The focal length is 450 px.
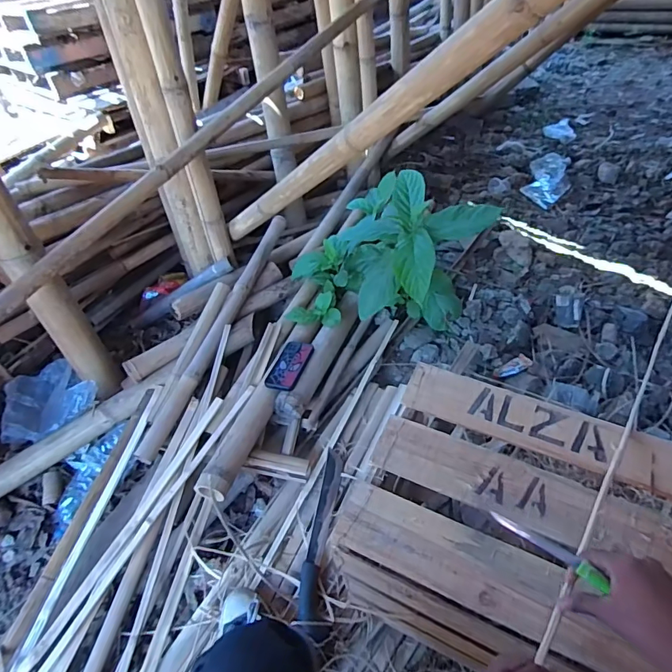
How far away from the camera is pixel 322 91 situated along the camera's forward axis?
1.920m

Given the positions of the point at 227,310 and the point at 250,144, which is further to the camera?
the point at 250,144

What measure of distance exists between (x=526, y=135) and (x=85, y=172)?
211.4 centimetres

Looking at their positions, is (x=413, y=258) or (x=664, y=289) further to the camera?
(x=664, y=289)

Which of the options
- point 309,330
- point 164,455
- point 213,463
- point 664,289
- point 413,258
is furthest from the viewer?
point 664,289

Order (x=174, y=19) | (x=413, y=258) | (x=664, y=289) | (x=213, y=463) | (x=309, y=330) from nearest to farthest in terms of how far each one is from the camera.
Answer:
(x=213, y=463)
(x=413, y=258)
(x=309, y=330)
(x=664, y=289)
(x=174, y=19)

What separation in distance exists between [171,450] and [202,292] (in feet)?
1.686

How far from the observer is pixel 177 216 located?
141.4cm

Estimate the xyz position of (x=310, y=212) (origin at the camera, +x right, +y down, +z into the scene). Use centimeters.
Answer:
(-10.8, -51.4, 187.9)

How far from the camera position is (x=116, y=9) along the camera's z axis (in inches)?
43.46

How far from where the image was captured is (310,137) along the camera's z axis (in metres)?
1.665

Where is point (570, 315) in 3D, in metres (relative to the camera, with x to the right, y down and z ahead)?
(0.741, -0.065, 1.419)

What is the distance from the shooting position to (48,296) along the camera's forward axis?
1.043 meters

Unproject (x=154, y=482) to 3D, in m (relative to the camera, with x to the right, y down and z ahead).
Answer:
(-0.418, 0.336, 1.034)

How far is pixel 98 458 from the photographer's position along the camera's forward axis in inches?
45.80

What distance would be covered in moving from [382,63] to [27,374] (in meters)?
1.985

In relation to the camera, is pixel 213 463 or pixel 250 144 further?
pixel 250 144

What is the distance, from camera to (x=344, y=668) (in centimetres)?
80.1

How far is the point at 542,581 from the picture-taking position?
55.8cm

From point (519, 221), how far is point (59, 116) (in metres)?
2.313

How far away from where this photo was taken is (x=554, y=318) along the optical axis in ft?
4.662

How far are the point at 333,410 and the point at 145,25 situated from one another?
3.514ft

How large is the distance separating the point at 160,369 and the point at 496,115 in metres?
2.290
